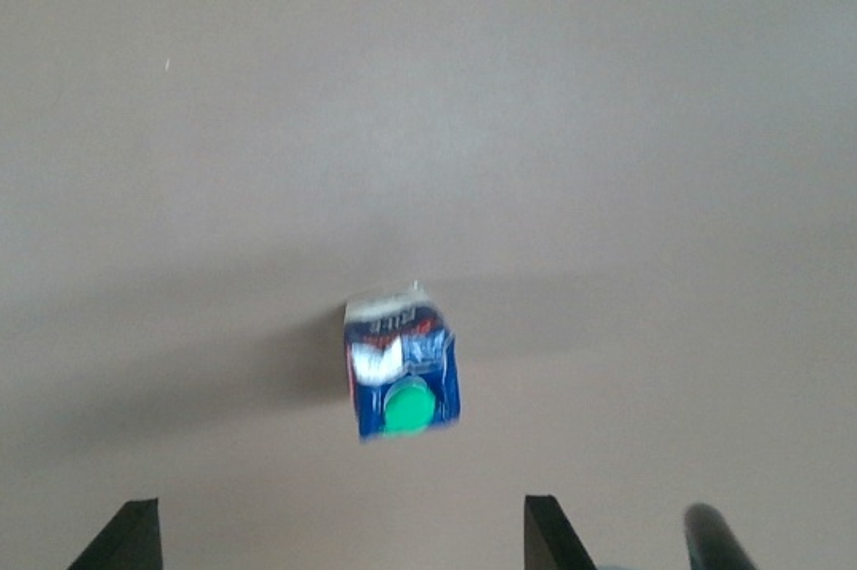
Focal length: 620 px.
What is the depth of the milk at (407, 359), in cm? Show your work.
Real size: about 7.0 cm
Edges: (348, 371), (454, 351)
Apparent size = sqrt((454 - 348)^2 + (371 - 351)^2) = 108 px
Distance from the camera = focal length * real size / apparent size = 620 * 7.0 / 108 = 40.2 cm
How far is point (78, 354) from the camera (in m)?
0.566
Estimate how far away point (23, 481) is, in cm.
57.9
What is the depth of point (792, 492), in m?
0.643
